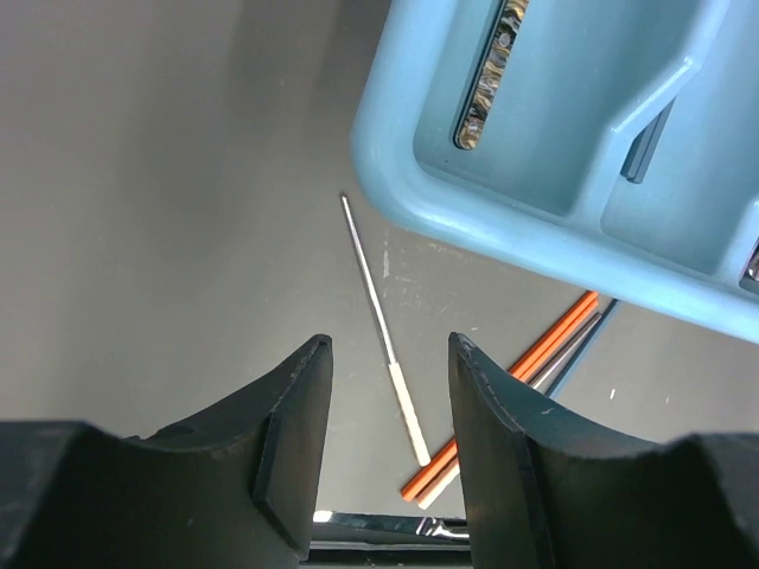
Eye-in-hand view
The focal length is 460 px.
Operator: Find the depth of the thin orange chopstick @ 543,349.
(A) 31 cm
(B) 103 cm
(C) 17 cm
(D) 57 cm
Robot: (A) 31 cm
Operator: The thin orange chopstick @ 543,349 left of the gripper?
(A) Yes
(B) No
Robot: (B) No
